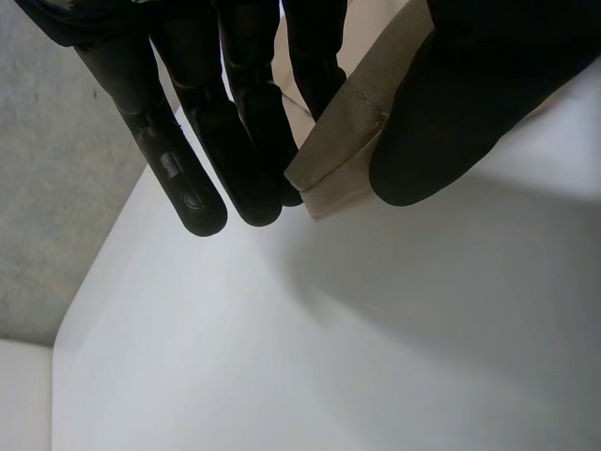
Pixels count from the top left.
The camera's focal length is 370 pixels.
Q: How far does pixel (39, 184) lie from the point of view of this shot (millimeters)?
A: 485 millimeters
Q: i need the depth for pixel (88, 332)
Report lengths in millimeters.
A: 442 millimeters
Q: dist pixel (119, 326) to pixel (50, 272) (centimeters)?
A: 22.1 centimeters
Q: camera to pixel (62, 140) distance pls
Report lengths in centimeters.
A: 48.4 centimeters
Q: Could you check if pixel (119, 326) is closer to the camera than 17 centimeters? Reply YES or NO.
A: NO
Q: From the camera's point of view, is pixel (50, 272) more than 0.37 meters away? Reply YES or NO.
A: YES
